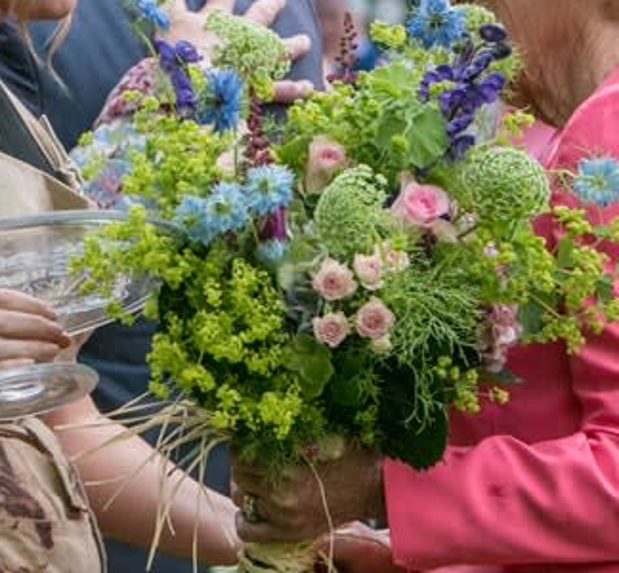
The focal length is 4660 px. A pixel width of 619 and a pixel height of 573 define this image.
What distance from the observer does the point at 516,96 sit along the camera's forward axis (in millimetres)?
6965

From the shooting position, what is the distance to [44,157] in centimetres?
687

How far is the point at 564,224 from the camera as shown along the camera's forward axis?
19.3 feet

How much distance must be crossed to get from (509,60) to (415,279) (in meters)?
0.37

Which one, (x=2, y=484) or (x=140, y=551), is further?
(x=140, y=551)

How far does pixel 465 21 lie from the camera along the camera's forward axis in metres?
6.04

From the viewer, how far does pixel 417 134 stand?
5.77 m

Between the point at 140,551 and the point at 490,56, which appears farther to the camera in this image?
the point at 140,551

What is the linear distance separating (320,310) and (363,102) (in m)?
0.29

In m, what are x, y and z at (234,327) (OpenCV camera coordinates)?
(-0.09, 0.05, 5.73)

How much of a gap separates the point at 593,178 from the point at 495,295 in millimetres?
188

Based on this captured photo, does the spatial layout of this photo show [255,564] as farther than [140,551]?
No

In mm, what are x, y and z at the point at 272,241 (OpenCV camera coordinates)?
(-46, -56, 5773)

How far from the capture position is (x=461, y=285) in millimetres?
5785

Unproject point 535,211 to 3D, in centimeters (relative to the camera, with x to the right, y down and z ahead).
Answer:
(28, -9, 573)

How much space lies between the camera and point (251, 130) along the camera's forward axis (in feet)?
19.6

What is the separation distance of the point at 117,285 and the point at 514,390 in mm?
708

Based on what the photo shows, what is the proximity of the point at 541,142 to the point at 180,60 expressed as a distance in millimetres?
1447

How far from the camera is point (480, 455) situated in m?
6.13

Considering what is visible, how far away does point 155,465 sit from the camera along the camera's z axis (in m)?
7.21

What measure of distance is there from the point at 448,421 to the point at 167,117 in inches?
22.0
